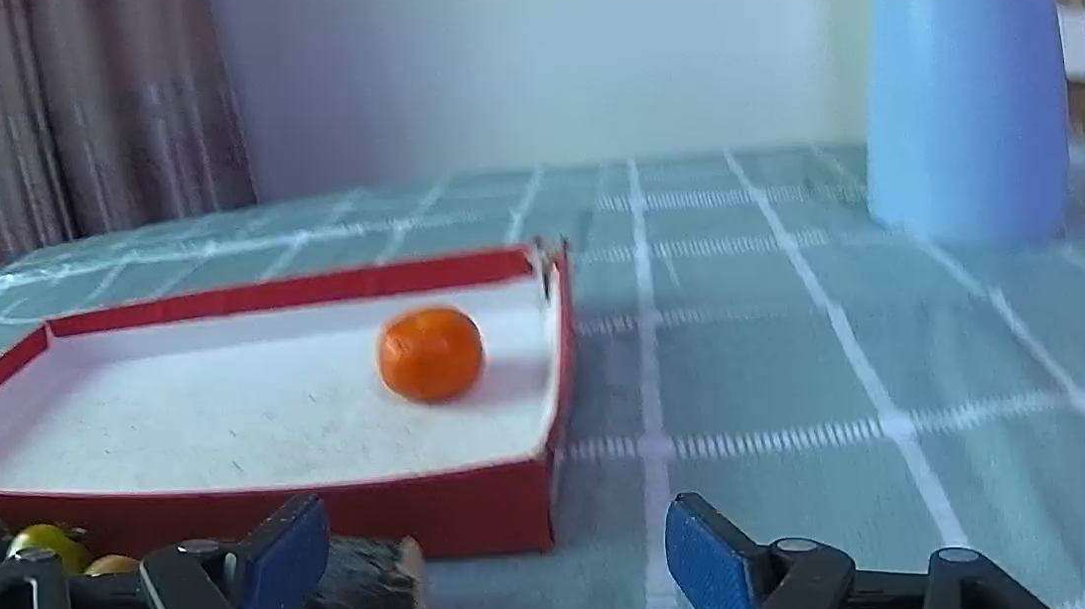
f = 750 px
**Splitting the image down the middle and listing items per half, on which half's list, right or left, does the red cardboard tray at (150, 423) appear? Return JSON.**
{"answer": "left"}

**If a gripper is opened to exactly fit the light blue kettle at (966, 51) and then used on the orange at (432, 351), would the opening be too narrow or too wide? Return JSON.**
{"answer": "too wide"}

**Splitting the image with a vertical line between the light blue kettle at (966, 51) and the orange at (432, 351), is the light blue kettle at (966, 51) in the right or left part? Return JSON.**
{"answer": "right"}

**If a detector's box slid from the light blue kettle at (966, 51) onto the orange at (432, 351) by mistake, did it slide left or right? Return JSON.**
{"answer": "left"}

